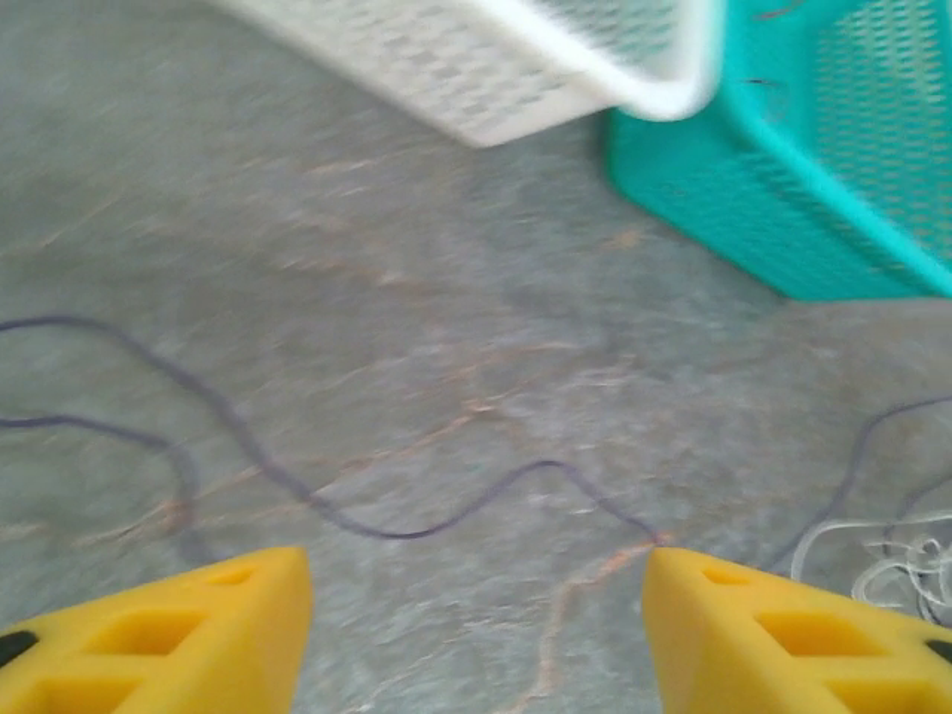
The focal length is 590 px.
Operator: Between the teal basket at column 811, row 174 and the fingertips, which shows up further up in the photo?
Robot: the teal basket at column 811, row 174
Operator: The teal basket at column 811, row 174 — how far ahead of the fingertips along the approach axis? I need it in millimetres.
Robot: roughly 195 millimetres
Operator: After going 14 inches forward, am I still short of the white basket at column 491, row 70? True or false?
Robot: false
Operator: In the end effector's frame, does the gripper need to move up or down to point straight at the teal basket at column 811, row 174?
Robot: up
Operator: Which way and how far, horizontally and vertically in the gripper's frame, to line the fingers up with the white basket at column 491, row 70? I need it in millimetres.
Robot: 5 millimetres to the right, then 74 millimetres up
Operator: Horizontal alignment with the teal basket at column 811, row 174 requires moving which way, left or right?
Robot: right
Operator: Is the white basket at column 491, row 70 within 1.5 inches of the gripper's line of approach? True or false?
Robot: false
